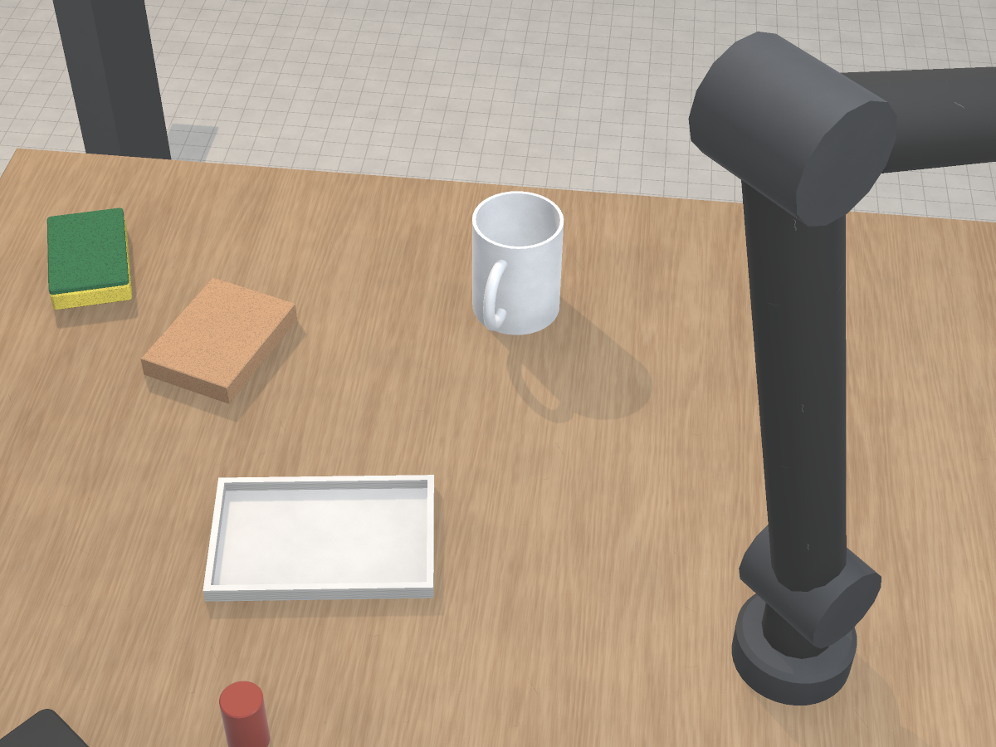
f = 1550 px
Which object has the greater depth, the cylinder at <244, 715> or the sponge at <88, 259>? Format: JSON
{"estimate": "sponge"}
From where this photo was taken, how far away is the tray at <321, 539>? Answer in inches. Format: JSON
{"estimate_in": 47.0}
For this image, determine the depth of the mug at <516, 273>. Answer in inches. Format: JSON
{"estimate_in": 51.8}
